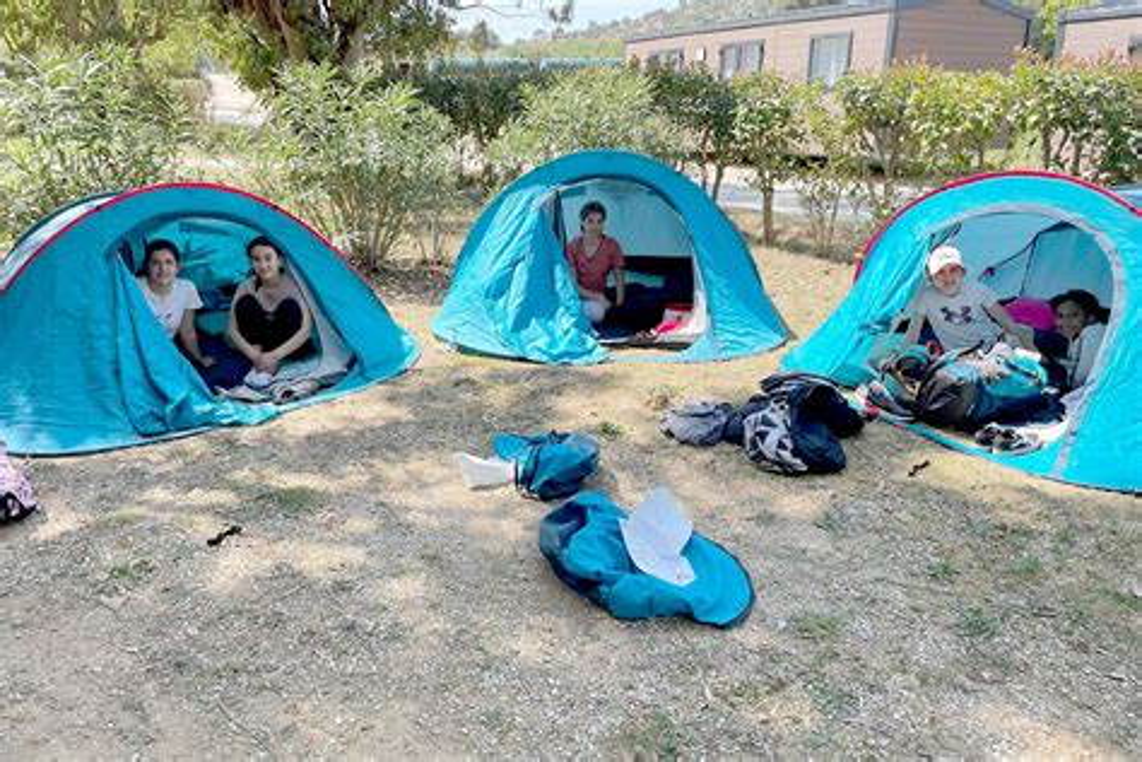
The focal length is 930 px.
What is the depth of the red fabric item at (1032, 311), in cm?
584.8
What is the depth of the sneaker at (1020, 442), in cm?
460.9
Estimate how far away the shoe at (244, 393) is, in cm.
516.4
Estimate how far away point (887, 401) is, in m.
5.13
